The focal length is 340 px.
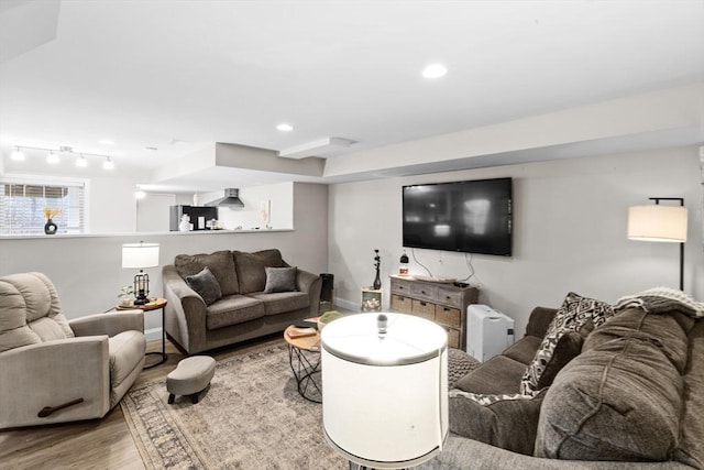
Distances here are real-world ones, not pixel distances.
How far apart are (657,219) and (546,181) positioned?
3.67ft

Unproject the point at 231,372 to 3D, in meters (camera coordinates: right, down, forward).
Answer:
(-1.14, 1.30, 3.20)

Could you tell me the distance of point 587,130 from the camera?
2.64 meters

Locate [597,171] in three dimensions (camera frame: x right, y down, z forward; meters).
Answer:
(2.31, -0.60, 3.19)

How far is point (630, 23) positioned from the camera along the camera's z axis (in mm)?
1583

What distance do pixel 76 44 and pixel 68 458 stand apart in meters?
2.38

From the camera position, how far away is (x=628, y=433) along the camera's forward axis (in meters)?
0.88

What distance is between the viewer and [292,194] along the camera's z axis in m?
5.62

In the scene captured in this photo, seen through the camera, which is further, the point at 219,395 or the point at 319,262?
the point at 319,262

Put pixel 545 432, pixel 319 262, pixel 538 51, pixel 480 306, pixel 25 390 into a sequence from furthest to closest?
pixel 319 262 → pixel 480 306 → pixel 25 390 → pixel 538 51 → pixel 545 432

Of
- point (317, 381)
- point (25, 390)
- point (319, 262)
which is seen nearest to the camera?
point (25, 390)

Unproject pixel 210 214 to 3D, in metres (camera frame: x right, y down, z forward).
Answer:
(-3.29, -0.49, 7.88)

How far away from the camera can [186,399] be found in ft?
8.85

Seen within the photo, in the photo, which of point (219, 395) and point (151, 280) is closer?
point (219, 395)

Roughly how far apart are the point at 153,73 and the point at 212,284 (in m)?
2.38

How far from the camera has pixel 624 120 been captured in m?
2.48

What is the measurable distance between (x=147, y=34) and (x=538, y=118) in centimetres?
289

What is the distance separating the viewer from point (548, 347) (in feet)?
5.46

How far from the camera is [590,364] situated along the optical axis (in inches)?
44.7

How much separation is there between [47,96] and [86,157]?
2.89 meters

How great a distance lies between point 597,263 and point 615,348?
2.32m

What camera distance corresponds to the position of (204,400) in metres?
2.70

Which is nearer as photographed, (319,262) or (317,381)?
(317,381)
